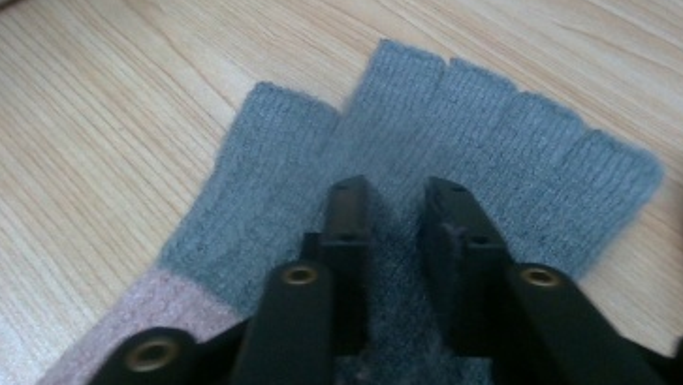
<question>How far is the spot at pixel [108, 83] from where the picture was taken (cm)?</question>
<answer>It's about 13.8 cm away.</answer>
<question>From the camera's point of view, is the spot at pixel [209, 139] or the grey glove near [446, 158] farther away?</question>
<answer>The spot at pixel [209, 139], I'd say.</answer>
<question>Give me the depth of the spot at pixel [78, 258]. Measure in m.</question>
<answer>It's 0.111 m away.</answer>
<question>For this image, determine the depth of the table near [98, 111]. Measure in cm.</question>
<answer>About 13.3 cm from the camera.</answer>
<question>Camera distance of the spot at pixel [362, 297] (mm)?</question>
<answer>Estimated at 71 mm.</answer>
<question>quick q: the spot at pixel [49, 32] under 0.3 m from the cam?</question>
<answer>yep</answer>
